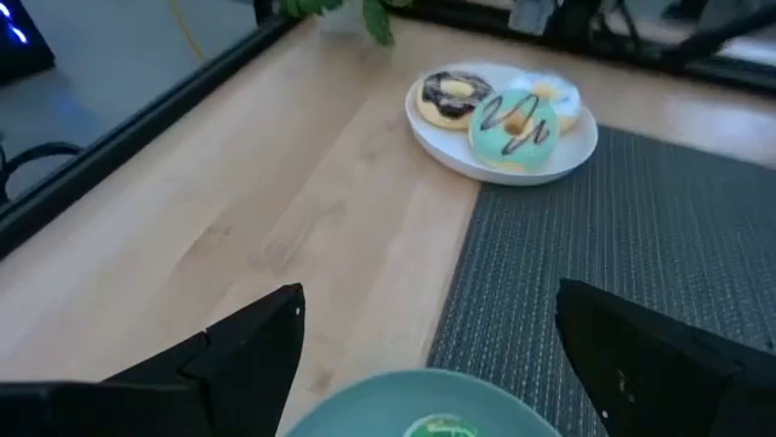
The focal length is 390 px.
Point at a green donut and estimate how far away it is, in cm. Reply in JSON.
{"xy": [513, 126], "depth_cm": 36.1}
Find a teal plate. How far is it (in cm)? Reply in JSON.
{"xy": [372, 410], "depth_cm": 23.3}
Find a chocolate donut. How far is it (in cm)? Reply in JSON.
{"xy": [445, 108], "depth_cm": 39.0}
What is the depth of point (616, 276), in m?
0.310
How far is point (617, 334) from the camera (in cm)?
7.9
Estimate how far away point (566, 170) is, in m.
0.350
